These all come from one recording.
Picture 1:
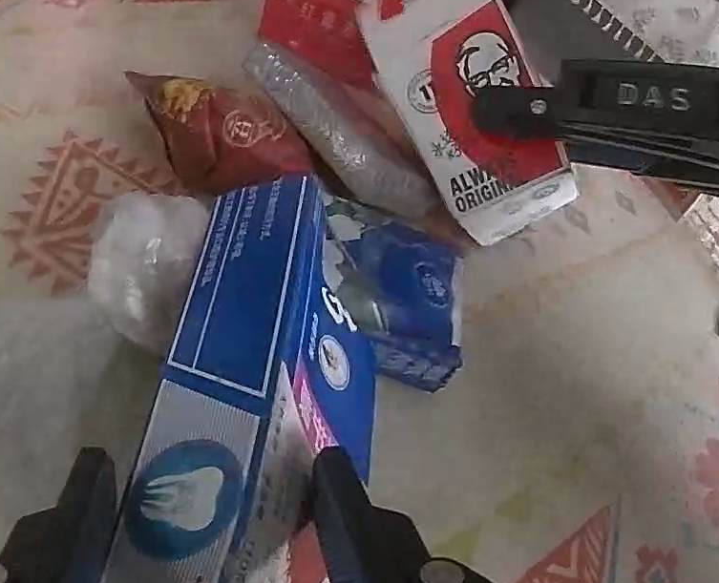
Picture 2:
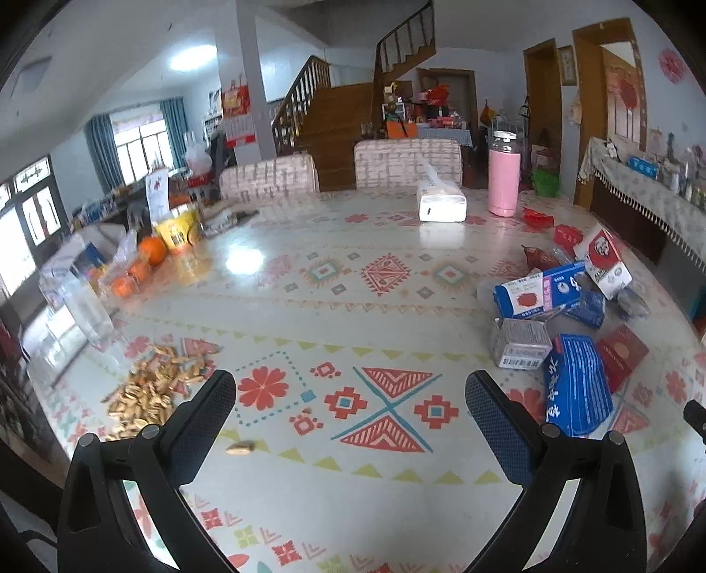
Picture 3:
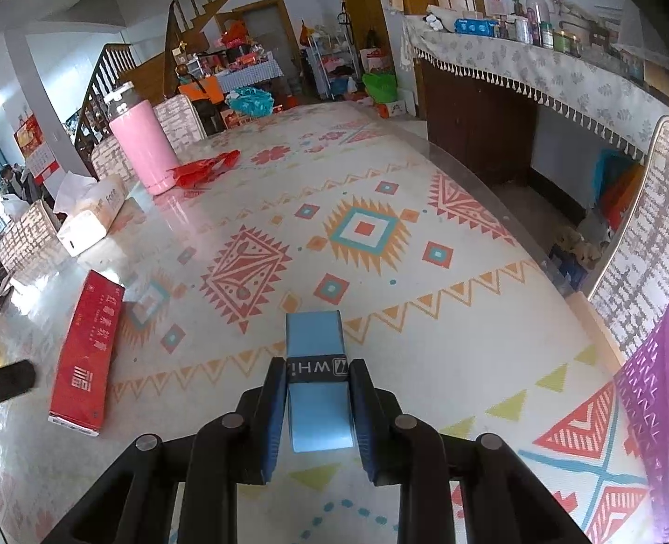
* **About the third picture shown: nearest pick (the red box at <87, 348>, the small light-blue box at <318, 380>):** the small light-blue box
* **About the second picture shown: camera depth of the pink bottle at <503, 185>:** 46.5 cm
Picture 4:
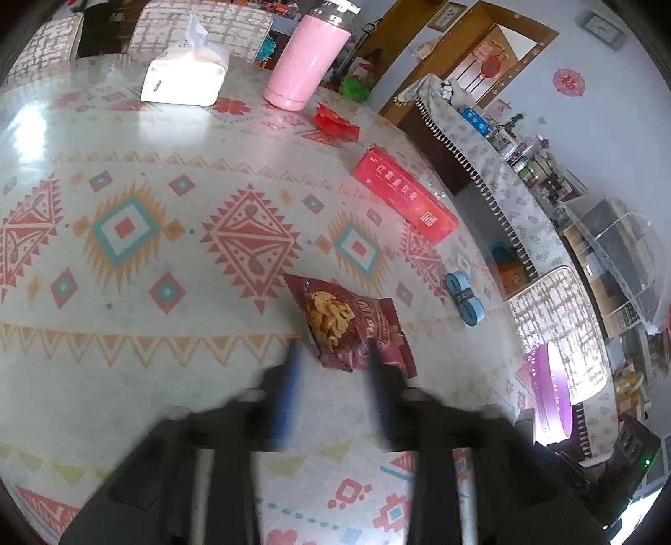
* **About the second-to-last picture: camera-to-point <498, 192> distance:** 141.9 cm
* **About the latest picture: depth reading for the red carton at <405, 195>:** 27.3 cm
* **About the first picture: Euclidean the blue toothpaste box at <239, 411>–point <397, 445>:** 8.3 cm
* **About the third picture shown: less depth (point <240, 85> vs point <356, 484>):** point <356, 484>
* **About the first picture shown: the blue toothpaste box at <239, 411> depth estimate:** 11.3 cm
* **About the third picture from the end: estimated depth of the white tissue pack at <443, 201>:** 47.8 cm
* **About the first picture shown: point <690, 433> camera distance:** 25.3 cm
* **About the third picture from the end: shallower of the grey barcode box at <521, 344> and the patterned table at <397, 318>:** the grey barcode box
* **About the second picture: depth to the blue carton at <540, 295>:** 23.5 cm
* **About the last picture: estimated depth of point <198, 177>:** 17.3 cm
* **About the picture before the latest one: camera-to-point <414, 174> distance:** 24.7 cm
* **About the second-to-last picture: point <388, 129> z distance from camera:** 33.9 cm
